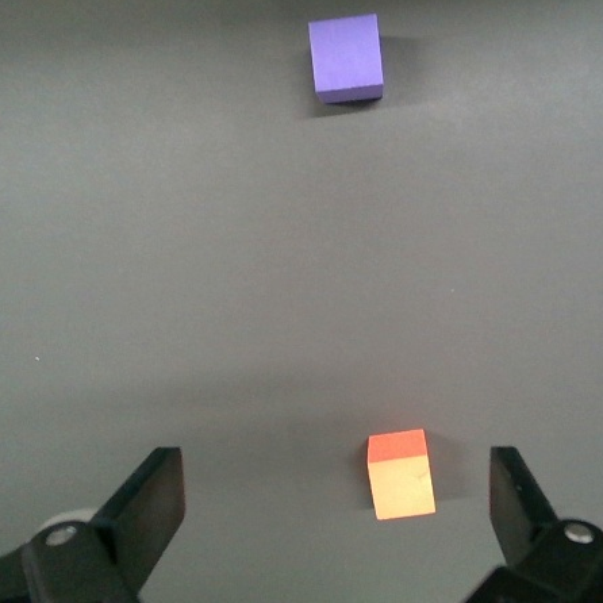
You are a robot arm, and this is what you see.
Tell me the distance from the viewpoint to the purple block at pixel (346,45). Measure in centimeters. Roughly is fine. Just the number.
47
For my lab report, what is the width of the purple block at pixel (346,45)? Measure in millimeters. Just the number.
61
